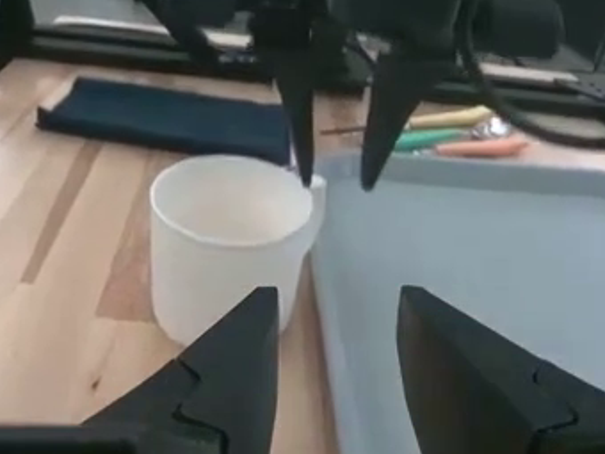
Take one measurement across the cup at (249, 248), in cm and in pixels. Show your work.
True size ≈ 8.2 cm
Edges: (151, 251), (309, 247)
Apparent size = √((309 - 151)² + (251 - 247)²) = 158 px
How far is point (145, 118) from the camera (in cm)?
53.8
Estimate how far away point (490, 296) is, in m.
0.402
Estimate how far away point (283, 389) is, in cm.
31.3
